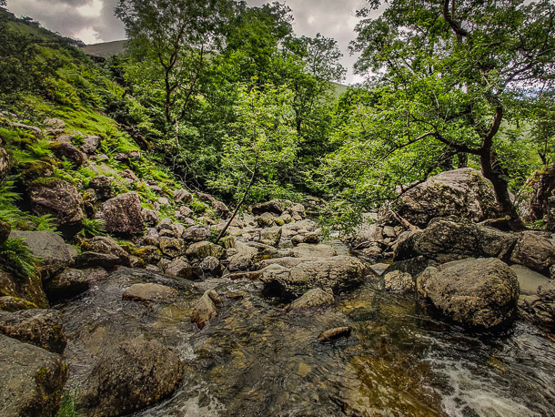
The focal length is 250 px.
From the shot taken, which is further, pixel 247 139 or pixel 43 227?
pixel 247 139

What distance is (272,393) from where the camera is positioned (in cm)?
383

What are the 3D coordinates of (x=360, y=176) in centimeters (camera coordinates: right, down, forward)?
(271, -107, 773)

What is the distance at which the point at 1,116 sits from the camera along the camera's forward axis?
740 centimetres

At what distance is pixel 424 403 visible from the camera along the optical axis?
351 centimetres

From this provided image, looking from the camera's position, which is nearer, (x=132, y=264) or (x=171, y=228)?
(x=132, y=264)

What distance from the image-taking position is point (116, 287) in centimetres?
664

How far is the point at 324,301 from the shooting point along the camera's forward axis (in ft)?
20.4

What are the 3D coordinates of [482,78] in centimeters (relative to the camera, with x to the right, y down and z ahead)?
(546, -344, 591)

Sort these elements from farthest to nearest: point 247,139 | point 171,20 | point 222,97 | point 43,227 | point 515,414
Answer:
point 222,97 → point 171,20 → point 247,139 → point 43,227 → point 515,414

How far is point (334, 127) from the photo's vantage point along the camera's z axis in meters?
21.1

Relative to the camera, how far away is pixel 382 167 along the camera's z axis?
7233mm

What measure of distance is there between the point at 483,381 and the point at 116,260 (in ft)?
28.1

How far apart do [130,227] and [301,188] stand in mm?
15911

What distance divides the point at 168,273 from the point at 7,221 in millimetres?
3652

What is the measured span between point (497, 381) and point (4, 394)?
587 centimetres

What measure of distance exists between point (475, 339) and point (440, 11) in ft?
43.5

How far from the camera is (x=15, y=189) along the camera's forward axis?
744 centimetres

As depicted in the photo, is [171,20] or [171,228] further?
[171,20]

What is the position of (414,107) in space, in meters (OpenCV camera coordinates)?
(4.08, -2.99, 6.83)

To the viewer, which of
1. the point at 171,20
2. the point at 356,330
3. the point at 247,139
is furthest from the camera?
the point at 171,20

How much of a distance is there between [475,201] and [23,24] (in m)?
21.6

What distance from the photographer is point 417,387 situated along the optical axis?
3.78 meters
